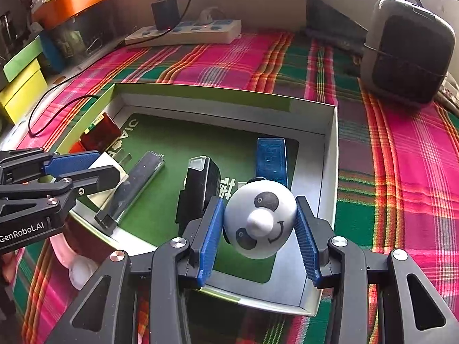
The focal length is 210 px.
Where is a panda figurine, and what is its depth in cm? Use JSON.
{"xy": [260, 212], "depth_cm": 10.2}
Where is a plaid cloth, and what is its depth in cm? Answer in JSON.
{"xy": [414, 189], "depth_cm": 14.8}
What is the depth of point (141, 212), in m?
0.14
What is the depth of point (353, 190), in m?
0.15
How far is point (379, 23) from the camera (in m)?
0.17
